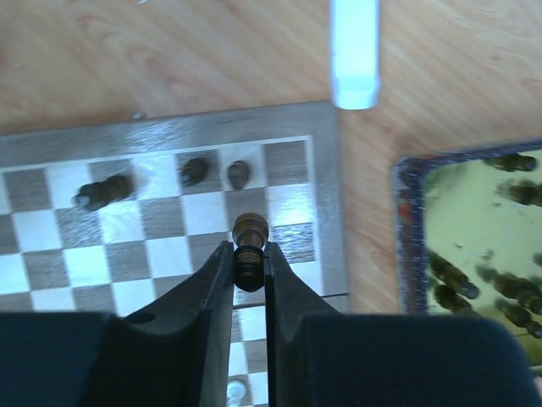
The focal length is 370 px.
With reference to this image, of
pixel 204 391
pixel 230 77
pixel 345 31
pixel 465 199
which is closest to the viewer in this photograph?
pixel 204 391

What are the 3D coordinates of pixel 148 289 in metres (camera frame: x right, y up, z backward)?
(-0.092, -0.064, -0.272)

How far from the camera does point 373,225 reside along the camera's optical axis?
296 millimetres

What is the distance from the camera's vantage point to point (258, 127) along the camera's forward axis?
25.2 cm

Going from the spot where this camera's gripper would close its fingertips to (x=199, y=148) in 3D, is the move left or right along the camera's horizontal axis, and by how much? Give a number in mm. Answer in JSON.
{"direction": "left", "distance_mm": 42}

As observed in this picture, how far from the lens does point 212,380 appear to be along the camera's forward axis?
79 mm

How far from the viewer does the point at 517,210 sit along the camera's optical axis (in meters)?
0.296

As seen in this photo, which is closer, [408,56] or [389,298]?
[408,56]

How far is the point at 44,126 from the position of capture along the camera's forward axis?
10.61 inches

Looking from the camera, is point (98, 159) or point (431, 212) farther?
point (431, 212)

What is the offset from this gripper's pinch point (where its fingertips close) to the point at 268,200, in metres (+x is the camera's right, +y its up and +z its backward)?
(0.007, 0.021, -0.113)

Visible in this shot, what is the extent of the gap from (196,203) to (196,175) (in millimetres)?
22

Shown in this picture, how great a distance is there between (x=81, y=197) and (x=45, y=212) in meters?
0.076

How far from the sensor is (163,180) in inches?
10.09

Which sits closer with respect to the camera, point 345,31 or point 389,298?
point 345,31

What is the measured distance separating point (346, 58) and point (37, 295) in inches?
11.17

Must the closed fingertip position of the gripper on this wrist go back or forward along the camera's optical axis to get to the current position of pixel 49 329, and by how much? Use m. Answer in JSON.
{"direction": "back", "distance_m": 0.116}

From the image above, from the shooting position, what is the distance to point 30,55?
0.849 feet

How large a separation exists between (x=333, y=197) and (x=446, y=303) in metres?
0.134

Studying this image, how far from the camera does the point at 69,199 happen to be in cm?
25.6

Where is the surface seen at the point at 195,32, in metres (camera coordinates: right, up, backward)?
(-0.055, 0.123, -0.260)

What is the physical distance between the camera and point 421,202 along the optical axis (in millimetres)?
240

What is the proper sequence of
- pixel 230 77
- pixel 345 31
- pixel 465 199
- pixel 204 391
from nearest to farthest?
pixel 204 391, pixel 345 31, pixel 230 77, pixel 465 199

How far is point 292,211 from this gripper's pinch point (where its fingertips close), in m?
0.118

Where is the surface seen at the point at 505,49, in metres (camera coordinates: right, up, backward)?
(0.175, 0.115, -0.272)

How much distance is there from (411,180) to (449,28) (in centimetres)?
12.1

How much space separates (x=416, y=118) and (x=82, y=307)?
0.958ft
